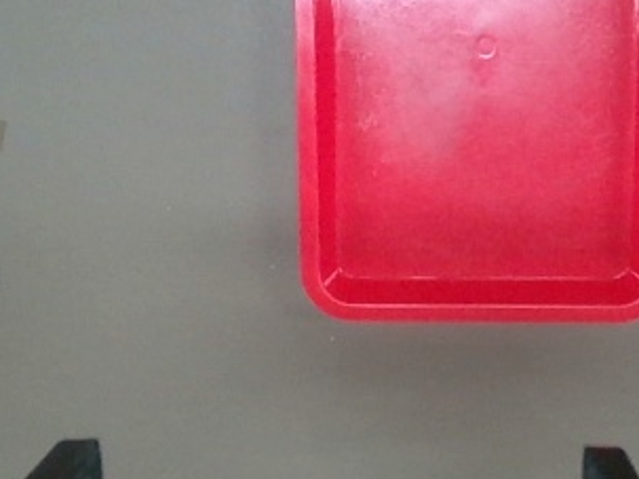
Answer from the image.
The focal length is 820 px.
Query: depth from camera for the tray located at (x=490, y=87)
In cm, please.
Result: I'd estimate 57.2 cm.
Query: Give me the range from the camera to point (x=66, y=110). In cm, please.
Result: 62.1 cm or so.
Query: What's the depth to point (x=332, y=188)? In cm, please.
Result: Approximately 59.5 cm.
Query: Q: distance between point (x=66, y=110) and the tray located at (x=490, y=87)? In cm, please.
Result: That's roughly 31.4 cm.
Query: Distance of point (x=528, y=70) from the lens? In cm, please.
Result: It's 56.5 cm away.
